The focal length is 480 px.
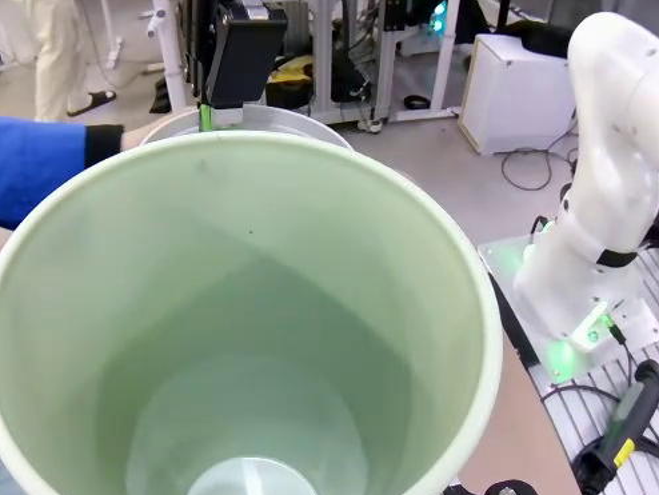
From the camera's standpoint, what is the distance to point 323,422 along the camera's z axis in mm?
156

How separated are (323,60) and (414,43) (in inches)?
44.74

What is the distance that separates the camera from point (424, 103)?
2354 mm

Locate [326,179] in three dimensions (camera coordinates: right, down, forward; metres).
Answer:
(-0.001, -0.017, 0.118)

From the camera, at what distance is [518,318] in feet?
2.053

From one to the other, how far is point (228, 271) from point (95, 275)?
3.8 cm

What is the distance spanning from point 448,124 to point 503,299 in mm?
1775

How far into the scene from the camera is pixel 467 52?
268.5 cm

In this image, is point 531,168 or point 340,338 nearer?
point 340,338

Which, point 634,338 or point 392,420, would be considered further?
point 634,338

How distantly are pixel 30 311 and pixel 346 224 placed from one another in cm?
7.7

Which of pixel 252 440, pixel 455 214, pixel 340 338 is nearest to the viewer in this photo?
pixel 340 338

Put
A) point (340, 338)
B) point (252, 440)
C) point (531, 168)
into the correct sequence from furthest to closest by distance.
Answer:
point (531, 168) → point (252, 440) → point (340, 338)

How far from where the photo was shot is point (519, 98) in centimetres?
188.9

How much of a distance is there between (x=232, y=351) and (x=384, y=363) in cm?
5.1

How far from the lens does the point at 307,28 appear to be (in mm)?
2170

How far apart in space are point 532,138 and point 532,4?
70.79 inches

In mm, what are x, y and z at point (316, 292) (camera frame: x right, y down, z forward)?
(-3, 13, 135)

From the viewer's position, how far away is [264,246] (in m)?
0.131

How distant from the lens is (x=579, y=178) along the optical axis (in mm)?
498

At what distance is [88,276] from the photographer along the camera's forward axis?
0.107 metres

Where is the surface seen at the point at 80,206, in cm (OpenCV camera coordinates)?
(-5.6, -1.0, 9.9)

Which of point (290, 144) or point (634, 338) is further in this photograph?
point (634, 338)
